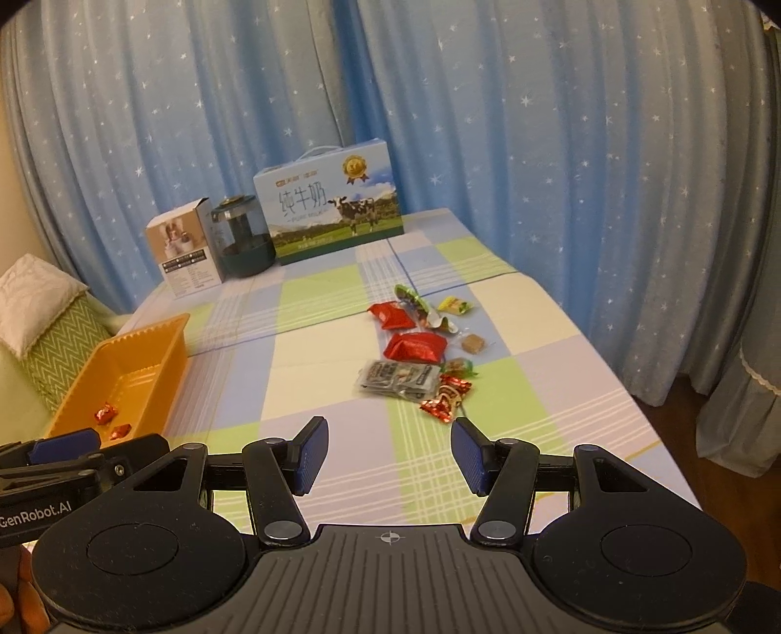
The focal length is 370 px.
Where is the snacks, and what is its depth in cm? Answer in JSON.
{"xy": [419, 351], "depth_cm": 40.1}
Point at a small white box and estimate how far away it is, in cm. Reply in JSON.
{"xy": [187, 256], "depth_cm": 68.8}
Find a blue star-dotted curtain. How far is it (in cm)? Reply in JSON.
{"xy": [536, 122], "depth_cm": 71.6}
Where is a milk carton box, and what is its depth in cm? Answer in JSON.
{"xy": [332, 209], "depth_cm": 69.7}
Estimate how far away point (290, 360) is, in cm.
47.0
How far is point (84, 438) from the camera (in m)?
0.17
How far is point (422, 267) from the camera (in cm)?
60.4
